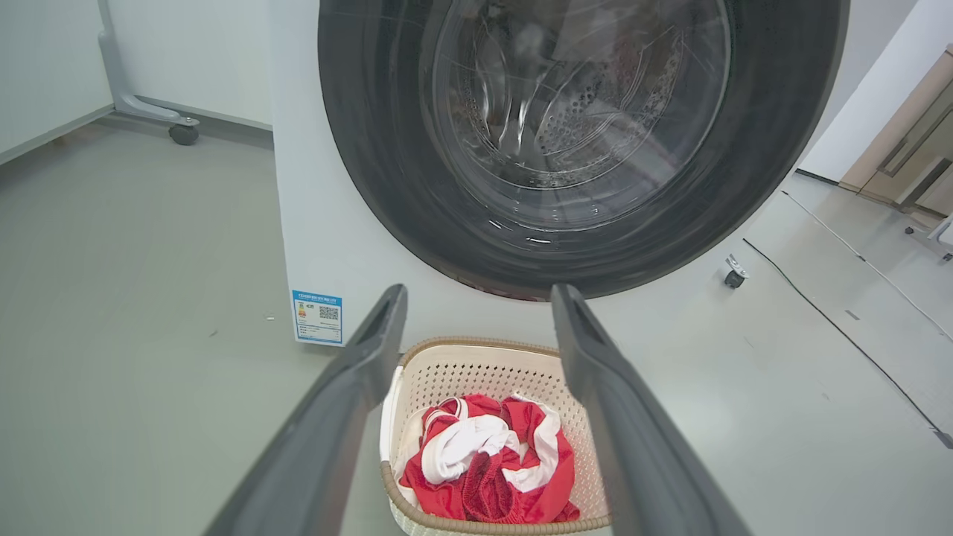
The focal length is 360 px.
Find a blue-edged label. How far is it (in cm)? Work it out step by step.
Position in the image: (319, 310)
Edge pixels: (295, 317), (342, 317)
Size in pixels = 342 - 295 = 47 px
Actual size ≈ 7.3 cm
Depth = focal length · actual size / size in pixels = 360 · 7.3 / 47 = 55.9 cm
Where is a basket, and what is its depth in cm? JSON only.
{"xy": [455, 365], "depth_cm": 53.9}
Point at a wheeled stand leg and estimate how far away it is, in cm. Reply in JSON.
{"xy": [183, 132], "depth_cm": 101.7}
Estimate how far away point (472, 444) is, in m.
0.463
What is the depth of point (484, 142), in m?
0.419
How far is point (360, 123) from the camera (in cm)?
34.7
